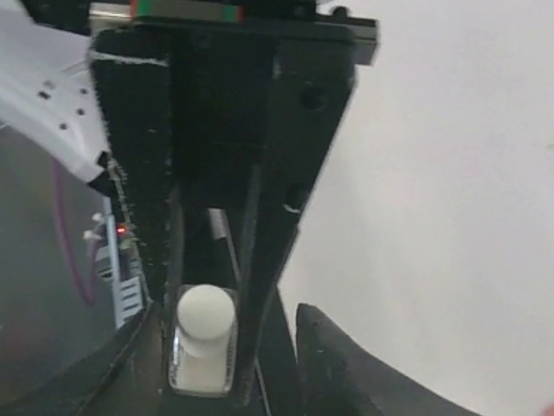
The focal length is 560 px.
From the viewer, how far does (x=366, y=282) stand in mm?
496

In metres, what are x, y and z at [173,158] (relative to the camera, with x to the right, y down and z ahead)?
(-0.031, -0.014, 0.162)

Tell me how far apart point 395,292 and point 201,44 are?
376mm

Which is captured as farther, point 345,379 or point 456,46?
point 456,46

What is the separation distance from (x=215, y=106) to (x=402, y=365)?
34.6cm

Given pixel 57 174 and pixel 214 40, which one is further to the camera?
pixel 57 174

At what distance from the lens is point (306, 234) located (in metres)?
0.537

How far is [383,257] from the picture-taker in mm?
504

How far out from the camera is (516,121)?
54.1 centimetres

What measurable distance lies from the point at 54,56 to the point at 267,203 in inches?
13.12

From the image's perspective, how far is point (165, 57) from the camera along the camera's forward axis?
139mm

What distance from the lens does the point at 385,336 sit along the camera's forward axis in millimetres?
467

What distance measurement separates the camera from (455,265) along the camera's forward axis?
0.484m

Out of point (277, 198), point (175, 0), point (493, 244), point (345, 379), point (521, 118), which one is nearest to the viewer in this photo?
point (345, 379)

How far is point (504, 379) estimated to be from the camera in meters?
0.427

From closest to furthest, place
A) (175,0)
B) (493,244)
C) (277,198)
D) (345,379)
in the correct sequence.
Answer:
(345,379)
(175,0)
(277,198)
(493,244)

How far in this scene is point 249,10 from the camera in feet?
0.497

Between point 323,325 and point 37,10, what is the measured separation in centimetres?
21.8

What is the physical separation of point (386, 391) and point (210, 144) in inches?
4.53

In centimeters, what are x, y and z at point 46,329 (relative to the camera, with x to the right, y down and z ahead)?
(-24.0, 12.6, 55.2)

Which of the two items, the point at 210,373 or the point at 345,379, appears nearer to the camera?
the point at 345,379

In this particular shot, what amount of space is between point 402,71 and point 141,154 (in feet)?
1.638

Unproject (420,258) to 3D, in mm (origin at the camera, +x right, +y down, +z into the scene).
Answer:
(125, 45, 495)
